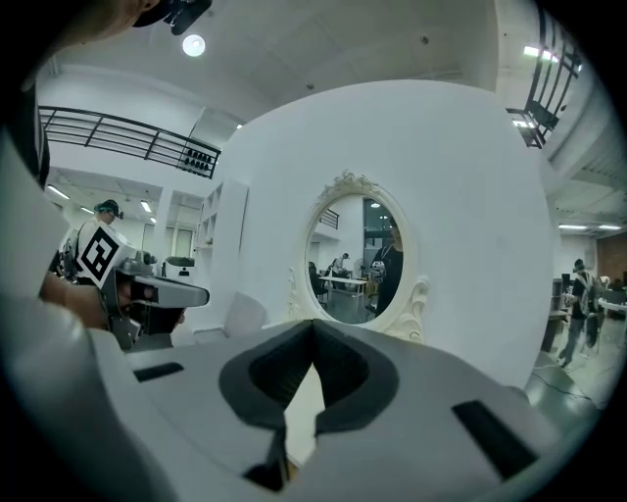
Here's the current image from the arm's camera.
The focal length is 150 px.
pixel (225, 344) depth estimate	2.7 inches.
pixel (370, 185) depth estimate	20.9 inches.
range offset pixel (243, 228) behind pixel (276, 160)	9.1 inches.
Distance (pixel (370, 185), pixel (375, 246))	9.5 inches.
depth of pixel (225, 168)	83.8 inches.
pixel (375, 246) distance to camera	21.5 inches.
